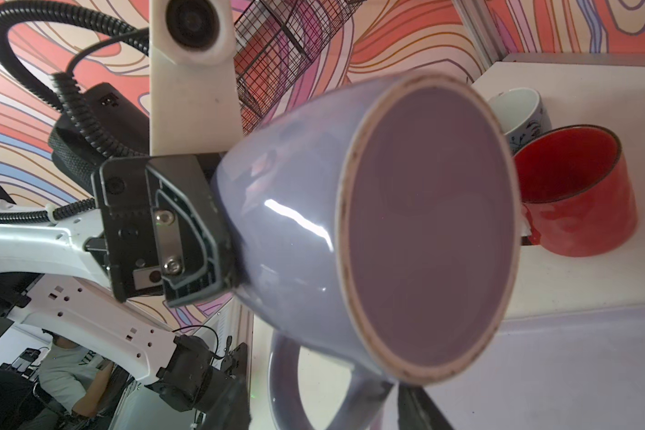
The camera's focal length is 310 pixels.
(1) Should the gripper go up or down in the onboard camera view so it's aimed squarely at the white patterned mug located at <518, 112>?
Solution: up
(2) 0.58 meters forward along the gripper axis — would that still leave it short of the white patterned mug located at <518, 112>? Answer yes or no.
Solution: no
(3) In 3D, how far are the fingertips from the red mug located at <575, 195> (m)?
Solution: 0.264 meters
(4) Is the gripper currently to the right of the white patterned mug located at <518, 112>, so that it must move left? Answer yes or no.
Solution: no
